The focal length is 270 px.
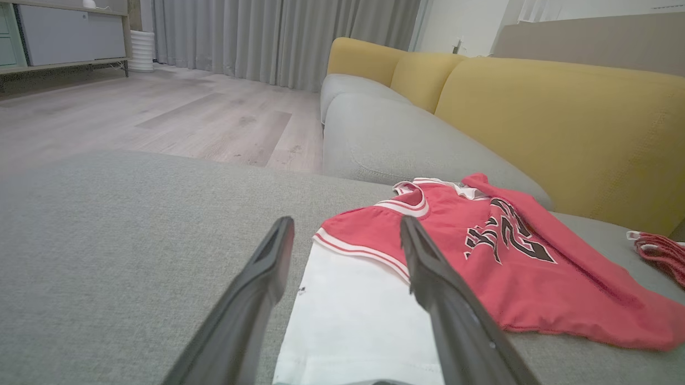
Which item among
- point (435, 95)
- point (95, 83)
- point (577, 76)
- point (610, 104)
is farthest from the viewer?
point (95, 83)

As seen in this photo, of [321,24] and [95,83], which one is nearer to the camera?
[95,83]

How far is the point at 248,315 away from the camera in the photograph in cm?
6.6

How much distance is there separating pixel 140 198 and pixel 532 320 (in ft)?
1.235

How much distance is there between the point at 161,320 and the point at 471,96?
54.75 inches

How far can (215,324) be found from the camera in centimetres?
6.1

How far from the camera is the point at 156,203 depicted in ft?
0.896

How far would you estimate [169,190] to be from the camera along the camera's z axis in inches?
11.93

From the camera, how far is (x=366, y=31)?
130.92 inches

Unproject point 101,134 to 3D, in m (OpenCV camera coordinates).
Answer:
(-1.133, -0.274, 1.261)

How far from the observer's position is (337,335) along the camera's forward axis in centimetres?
17.2

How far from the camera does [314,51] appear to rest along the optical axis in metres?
3.391

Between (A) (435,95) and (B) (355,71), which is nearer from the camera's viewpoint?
(A) (435,95)

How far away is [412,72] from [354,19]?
167.6 centimetres

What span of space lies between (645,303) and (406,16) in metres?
3.802

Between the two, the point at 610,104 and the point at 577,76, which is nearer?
the point at 610,104

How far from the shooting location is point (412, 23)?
331.6cm

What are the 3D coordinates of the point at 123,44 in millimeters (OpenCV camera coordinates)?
(-1815, -1235, 2229)

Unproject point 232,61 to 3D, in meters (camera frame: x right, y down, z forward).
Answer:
(-1.351, -1.608, 3.379)

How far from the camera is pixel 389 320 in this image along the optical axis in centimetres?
18.5

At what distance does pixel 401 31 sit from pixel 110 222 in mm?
3821

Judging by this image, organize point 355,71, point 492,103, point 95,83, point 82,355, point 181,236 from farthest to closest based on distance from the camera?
point 355,71 → point 95,83 → point 492,103 → point 181,236 → point 82,355

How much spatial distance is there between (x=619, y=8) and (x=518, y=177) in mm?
1227
